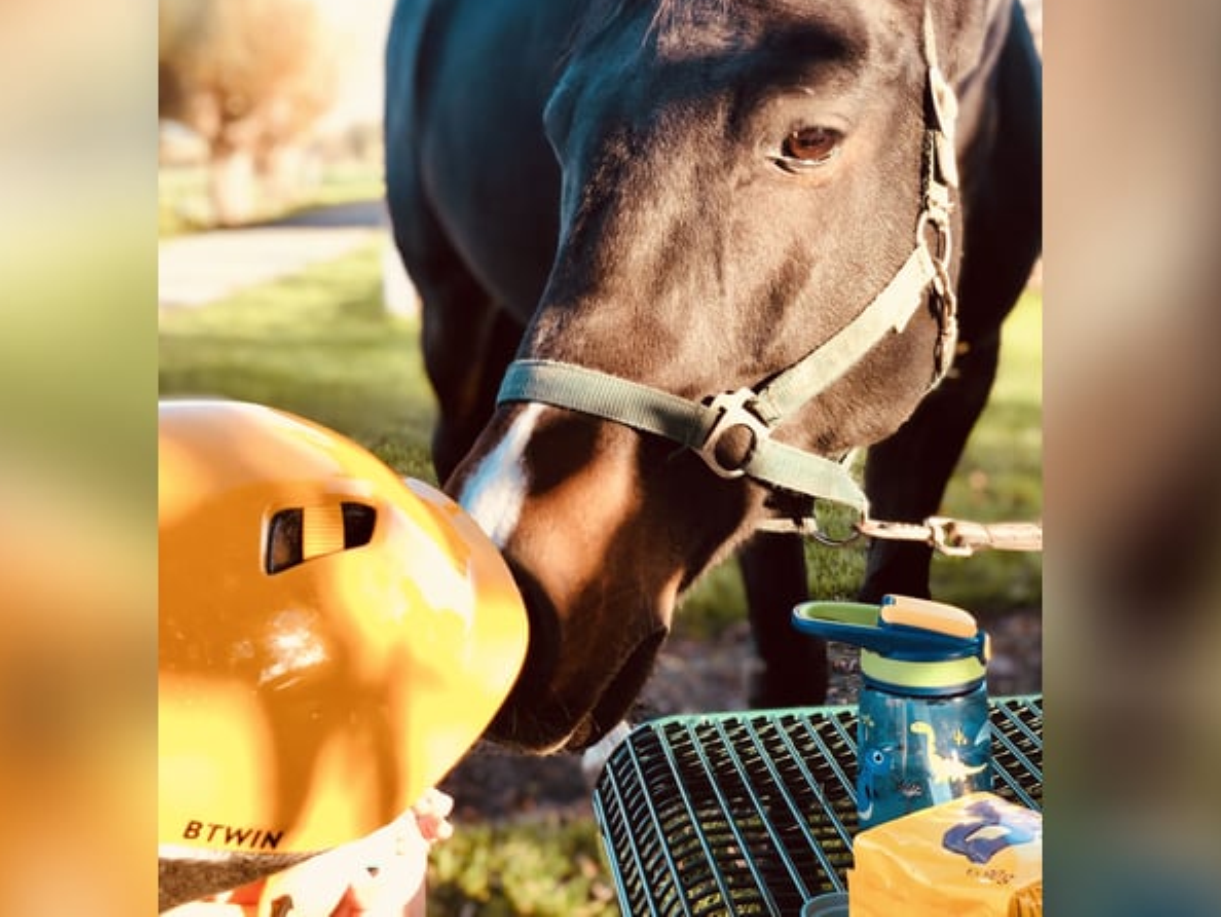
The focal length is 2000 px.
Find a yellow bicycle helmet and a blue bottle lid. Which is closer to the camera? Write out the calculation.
Yellow bicycle helmet: at (311, 632), depth ~ 86.6 cm
Blue bottle lid: at (903, 642), depth ~ 108.8 cm
Depths: 86.6 < 108.8
Closer: yellow bicycle helmet
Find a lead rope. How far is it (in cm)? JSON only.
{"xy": [923, 533], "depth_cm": 113.1}
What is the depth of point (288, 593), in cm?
86.7
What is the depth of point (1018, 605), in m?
1.376
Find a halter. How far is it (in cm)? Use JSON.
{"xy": [802, 373], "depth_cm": 109.2}
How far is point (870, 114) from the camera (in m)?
1.119
